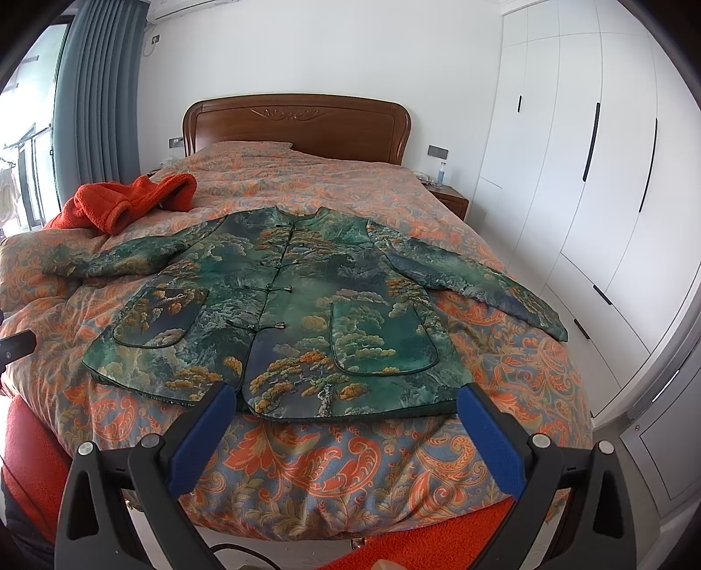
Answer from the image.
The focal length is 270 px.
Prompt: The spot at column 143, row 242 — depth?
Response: I'd estimate 519mm.

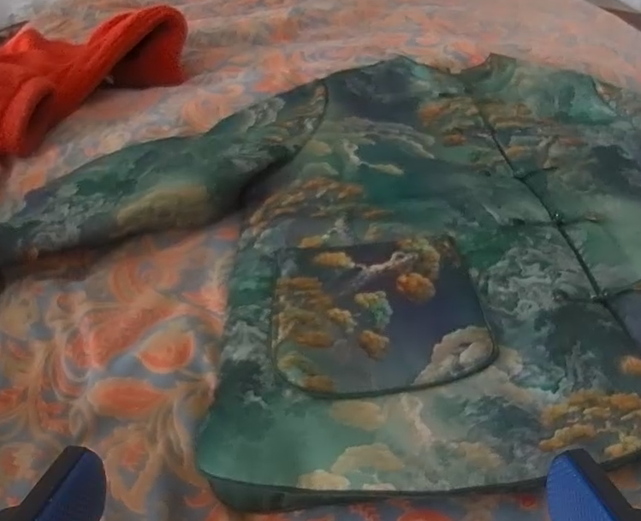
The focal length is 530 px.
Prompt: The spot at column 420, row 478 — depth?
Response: I'd estimate 244mm.

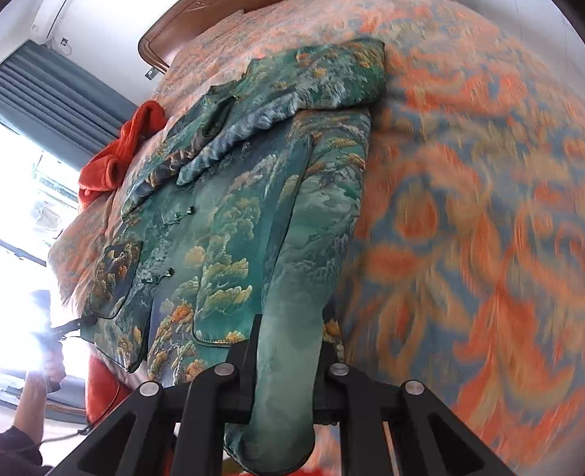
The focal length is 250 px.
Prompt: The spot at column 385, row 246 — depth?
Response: I'd estimate 171mm.

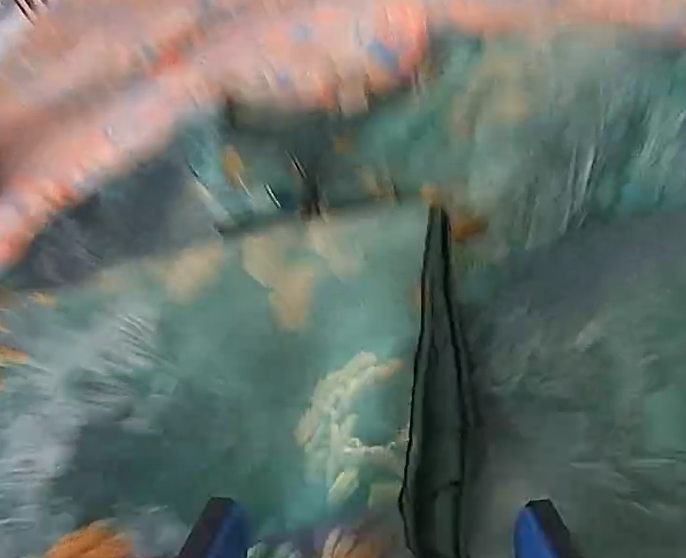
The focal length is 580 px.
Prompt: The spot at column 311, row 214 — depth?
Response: I'd estimate 232mm.

